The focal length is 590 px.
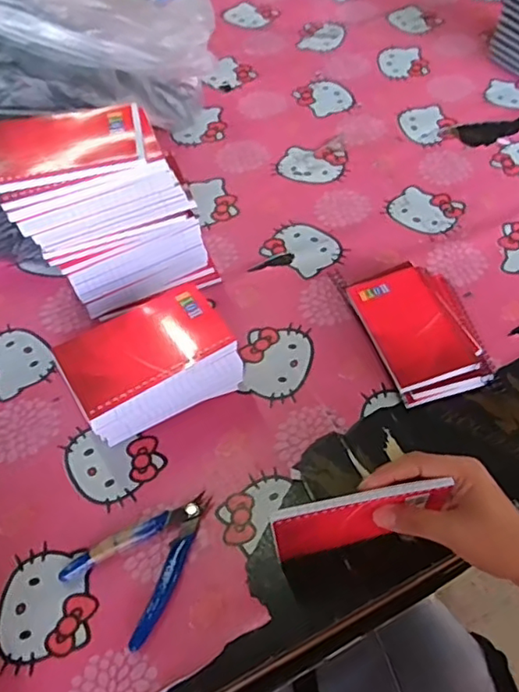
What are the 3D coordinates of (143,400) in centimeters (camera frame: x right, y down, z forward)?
(-9.1, 4.6, 49.6)

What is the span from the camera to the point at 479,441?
1.696ft

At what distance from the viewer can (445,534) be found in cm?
39.4

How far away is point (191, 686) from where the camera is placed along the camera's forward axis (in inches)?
16.78

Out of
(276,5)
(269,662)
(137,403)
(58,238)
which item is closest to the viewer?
(269,662)

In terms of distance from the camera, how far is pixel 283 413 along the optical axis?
1.821ft

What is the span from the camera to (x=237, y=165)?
2.560 ft

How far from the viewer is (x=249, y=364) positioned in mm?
589

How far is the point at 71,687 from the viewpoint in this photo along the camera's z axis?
0.438 m

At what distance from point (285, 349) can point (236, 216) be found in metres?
0.206

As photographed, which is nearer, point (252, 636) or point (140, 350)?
point (252, 636)

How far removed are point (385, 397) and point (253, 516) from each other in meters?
0.166

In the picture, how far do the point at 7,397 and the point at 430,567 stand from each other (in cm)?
42.5

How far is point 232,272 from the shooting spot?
2.187 feet

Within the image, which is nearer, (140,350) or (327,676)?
(140,350)

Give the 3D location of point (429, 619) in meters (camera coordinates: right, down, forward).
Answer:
(0.195, 0.312, 0.633)

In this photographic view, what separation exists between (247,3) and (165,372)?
2.598ft

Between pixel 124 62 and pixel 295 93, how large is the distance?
276mm

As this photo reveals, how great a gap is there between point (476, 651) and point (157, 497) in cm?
39.0

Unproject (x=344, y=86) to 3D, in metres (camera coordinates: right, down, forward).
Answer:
(0.128, -0.372, 0.858)

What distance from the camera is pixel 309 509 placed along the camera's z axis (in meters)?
0.401

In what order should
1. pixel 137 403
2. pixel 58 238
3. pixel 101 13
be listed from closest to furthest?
pixel 137 403 < pixel 58 238 < pixel 101 13

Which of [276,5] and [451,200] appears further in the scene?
[276,5]
